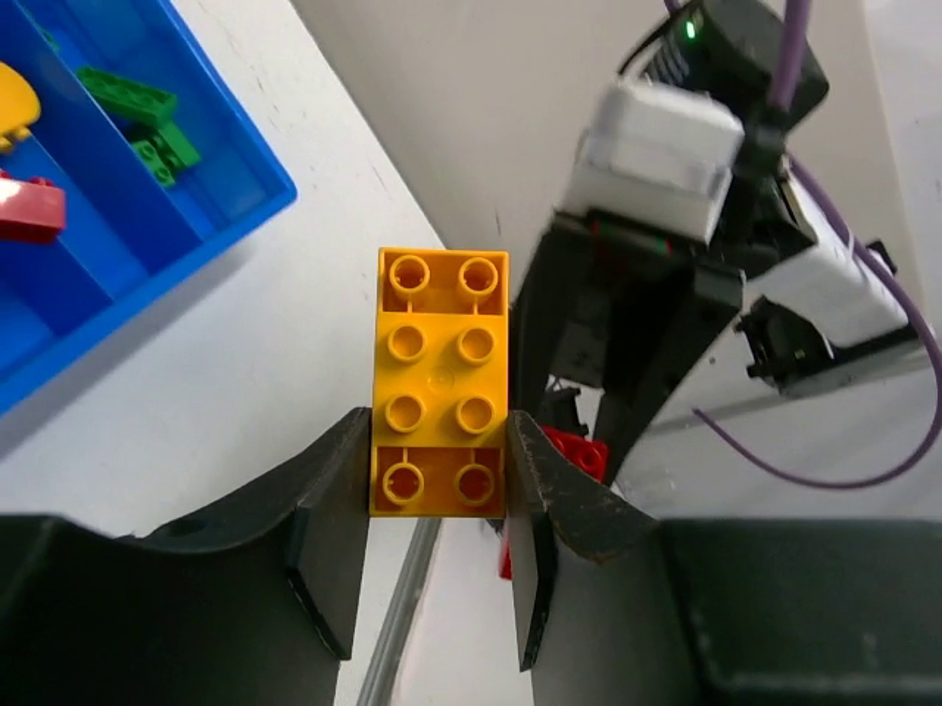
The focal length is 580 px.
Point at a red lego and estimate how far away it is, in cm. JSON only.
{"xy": [31, 205], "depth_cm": 25.5}
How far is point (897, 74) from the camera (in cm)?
67.2
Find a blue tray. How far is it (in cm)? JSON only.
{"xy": [136, 236], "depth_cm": 37.9}
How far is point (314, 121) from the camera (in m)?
0.642
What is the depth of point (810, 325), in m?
0.489
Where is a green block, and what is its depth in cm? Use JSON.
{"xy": [158, 168], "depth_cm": 38.4}
